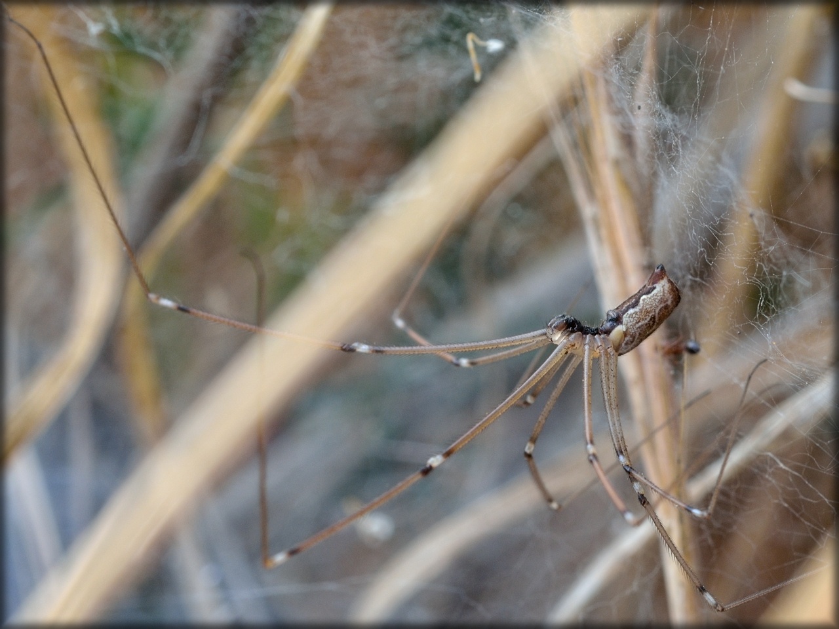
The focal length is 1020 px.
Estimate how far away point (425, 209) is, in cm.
5.9
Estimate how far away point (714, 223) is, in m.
0.04
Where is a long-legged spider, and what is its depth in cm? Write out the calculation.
Location: (565, 352)
Edge pixels: (137, 277), (721, 473)
Size in the image = √((721 − 137)² + (473 − 277)²) = 616 px
Real size ≈ 2.7 cm
Depth = focal length × real size / size in the image = 1020 × 2.7 / 616 = 4.5 cm
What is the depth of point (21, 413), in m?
0.06
